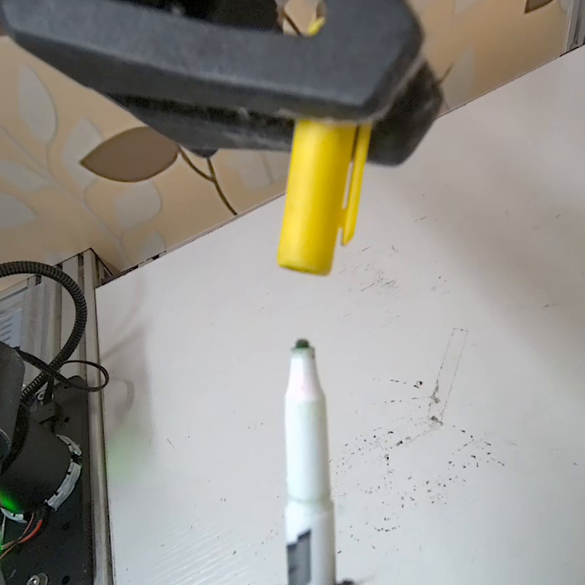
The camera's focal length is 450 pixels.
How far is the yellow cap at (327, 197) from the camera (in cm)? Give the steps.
True span ≈ 1.4 cm
Opposite edges: (287, 192), (358, 201)
Span in the image = √((358 - 287)² + (201 - 192)²) = 72 px
Depth = focal length · true span / span in the image = 450 · 1.4 / 72 = 8.8 cm
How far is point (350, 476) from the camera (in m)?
0.327
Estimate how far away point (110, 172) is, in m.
0.539
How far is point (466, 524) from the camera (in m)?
0.288
